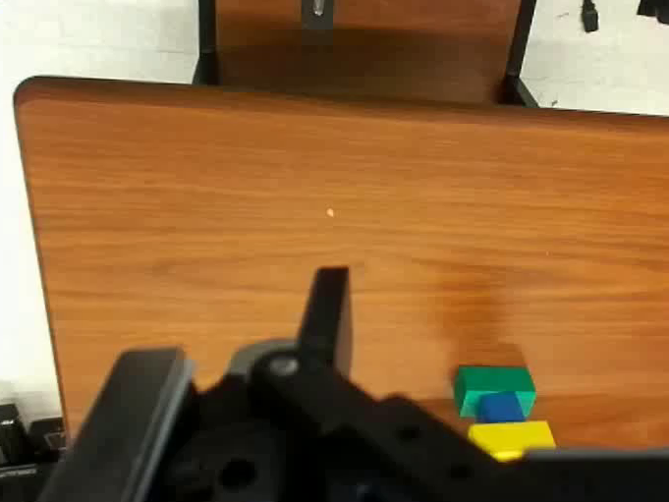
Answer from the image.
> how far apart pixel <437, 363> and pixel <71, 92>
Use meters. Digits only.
0.340
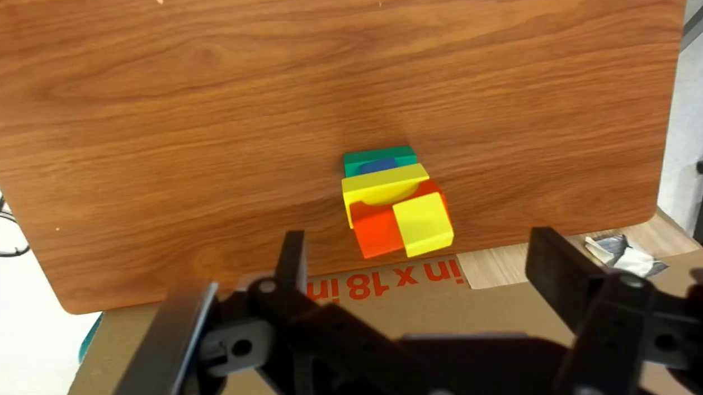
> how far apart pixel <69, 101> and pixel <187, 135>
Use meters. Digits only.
0.097
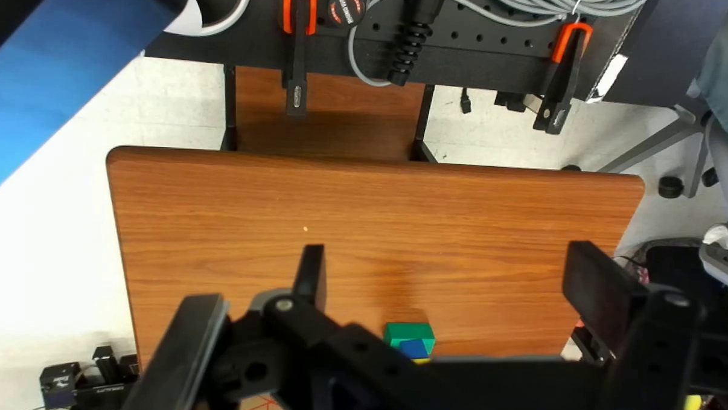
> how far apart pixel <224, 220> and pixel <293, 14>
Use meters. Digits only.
0.218
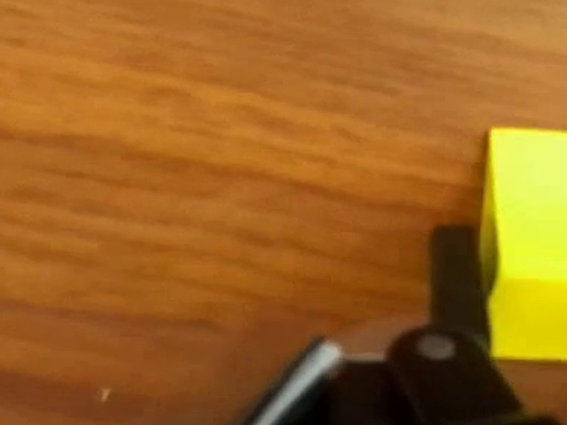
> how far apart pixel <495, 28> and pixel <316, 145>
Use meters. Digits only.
0.039
